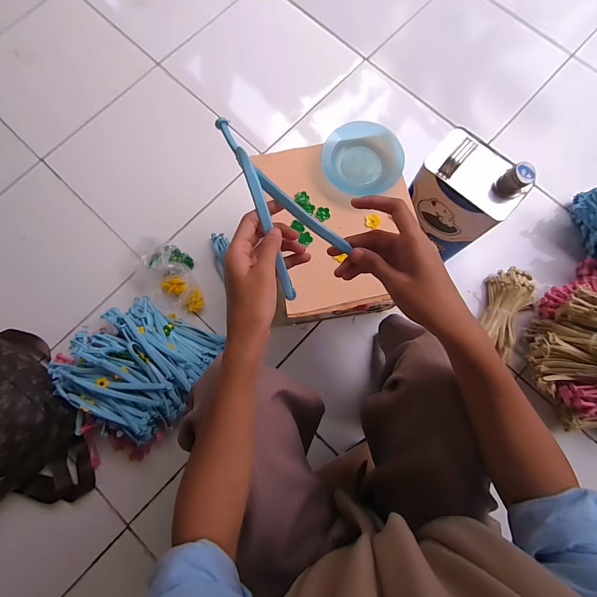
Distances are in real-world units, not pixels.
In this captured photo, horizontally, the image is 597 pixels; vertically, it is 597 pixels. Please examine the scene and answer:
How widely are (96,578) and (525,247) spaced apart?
4.386 ft

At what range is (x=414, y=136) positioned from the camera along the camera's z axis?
880 millimetres

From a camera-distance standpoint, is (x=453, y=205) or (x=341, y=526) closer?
(x=341, y=526)

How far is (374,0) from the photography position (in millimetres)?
1039

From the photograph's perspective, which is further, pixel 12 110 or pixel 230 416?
pixel 12 110

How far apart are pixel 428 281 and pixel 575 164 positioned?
3.377 feet

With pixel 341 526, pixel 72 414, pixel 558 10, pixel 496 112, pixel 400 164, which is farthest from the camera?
pixel 496 112

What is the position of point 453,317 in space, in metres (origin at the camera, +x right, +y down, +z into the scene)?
(0.121, 0.015, 0.250)

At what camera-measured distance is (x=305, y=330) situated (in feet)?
2.365

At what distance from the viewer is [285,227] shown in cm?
29.9

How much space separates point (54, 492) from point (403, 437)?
0.676 metres

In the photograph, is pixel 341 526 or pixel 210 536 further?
pixel 341 526

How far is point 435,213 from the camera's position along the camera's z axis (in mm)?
604

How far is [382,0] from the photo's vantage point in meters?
1.038

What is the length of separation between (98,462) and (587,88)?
1.459 m

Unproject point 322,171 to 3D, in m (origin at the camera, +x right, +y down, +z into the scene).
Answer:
(0.039, -0.205, 0.517)

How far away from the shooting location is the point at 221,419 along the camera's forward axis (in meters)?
0.279

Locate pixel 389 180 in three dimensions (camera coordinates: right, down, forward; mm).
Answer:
(147, -191, 516)

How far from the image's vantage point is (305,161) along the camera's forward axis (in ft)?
1.708

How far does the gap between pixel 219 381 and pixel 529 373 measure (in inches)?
27.09

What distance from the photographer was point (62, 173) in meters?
0.784

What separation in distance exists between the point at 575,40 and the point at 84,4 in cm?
154.2

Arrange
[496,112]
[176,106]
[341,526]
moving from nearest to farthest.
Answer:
[341,526]
[176,106]
[496,112]
